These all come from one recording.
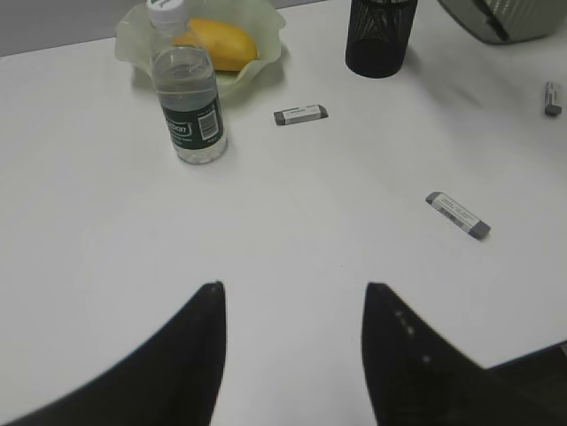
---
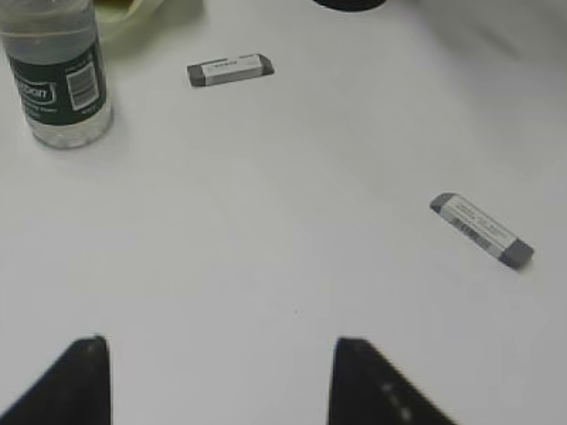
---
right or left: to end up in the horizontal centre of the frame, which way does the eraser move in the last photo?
Left

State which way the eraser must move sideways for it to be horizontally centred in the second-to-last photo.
Left

